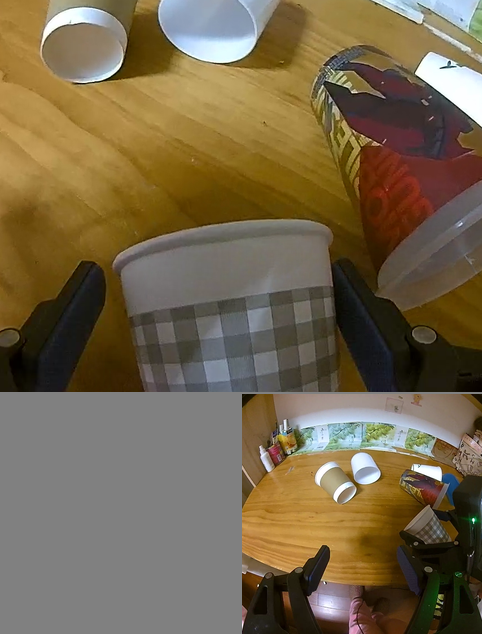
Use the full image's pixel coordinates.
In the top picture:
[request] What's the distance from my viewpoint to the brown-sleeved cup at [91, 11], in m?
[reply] 0.16
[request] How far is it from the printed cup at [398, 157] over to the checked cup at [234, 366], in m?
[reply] 0.09
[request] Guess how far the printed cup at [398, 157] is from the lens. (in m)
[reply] 0.11
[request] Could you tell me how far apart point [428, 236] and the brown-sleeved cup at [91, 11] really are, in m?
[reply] 0.19
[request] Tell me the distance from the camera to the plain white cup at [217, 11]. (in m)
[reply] 0.19
